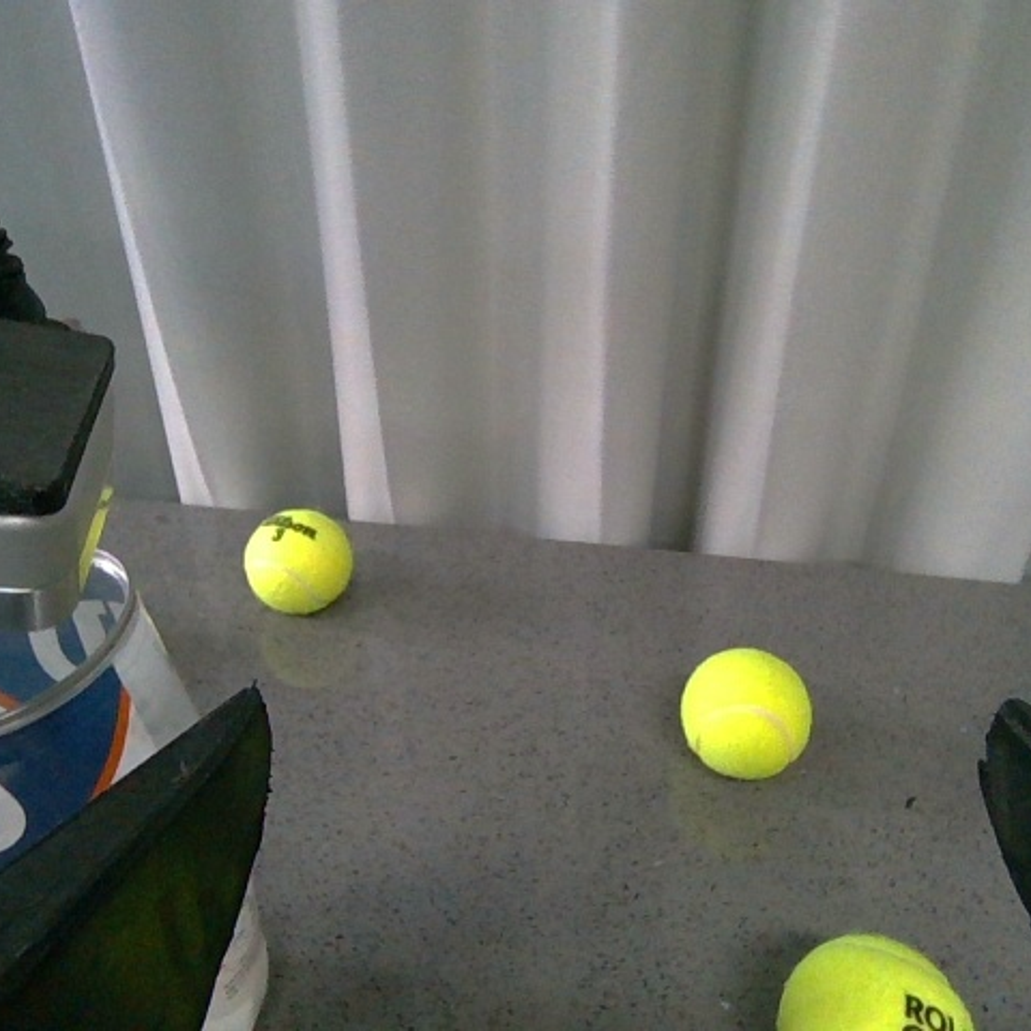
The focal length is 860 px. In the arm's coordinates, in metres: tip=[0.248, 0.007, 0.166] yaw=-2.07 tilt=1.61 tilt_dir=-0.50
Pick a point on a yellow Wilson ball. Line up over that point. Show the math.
Yellow Wilson ball: pixel (864, 982)
Going straight down, the gripper lands: below the image
Offset right in the image: about 0.102 m
Offset up in the image: about 0.110 m
Image right, in the arm's axes = (cos(yaw), sin(yaw)) = (cos(-2.07), sin(-2.07)) = (-0.479, -0.878)
Image up, in the arm's axes = (-sin(yaw), cos(yaw)) = (0.878, -0.479)
Move = offset right * image right + offset up * image up = 0.102 * (-0.479, -0.878) + 0.110 * (0.878, -0.479) = (0.048, -0.142) m
Target = tip + move = (0.248, 0.007) + (0.048, -0.142) = (0.296, -0.135) m
Length of the move = sqrt(0.048^2 + (-0.142)^2) = 0.150 m
Lined up already (within 0.02 m)? 0.150 >= 0.02, so no
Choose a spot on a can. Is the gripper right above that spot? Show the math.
Can: pixel (56, 709)
Going straight down, the gripper lands: below the image
Offset right in the image: about -0.122 m
Offset up in the image: about 0.078 m
Image right, in the arm's axes = (cos(yaw), sin(yaw)) = (cos(-2.07), sin(-2.07)) = (-0.479, -0.878)
Image up, in the arm's axes = (-sin(yaw), cos(yaw)) = (0.878, -0.479)
Move = offset right * image right + offset up * image up = -0.122 * (-0.479, -0.878) + 0.078 * (0.878, -0.479) = (0.127, 0.070) m
Target = tip + move = (0.248, 0.007) + (0.127, 0.070) = (0.375, 0.077) m
Length of the move = sqrt(0.127^2 + 0.070^2) = 0.145 m
Lined up (within 0.02 m)? 0.145 >= 0.02, so no
